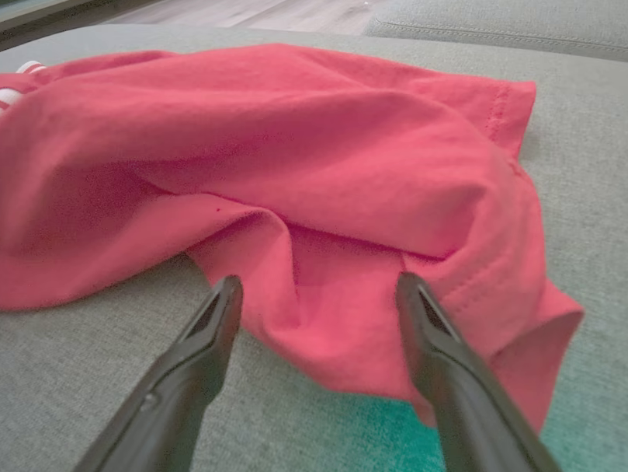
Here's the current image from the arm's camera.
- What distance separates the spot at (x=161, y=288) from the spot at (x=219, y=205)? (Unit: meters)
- 0.045 m
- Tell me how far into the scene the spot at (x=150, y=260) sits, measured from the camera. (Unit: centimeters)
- 14.3 cm
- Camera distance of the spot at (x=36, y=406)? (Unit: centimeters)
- 12.6 cm
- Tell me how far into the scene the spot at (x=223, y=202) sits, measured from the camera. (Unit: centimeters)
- 13.3 cm
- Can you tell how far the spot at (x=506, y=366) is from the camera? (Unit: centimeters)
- 9.8 cm
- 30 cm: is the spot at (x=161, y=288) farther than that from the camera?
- No
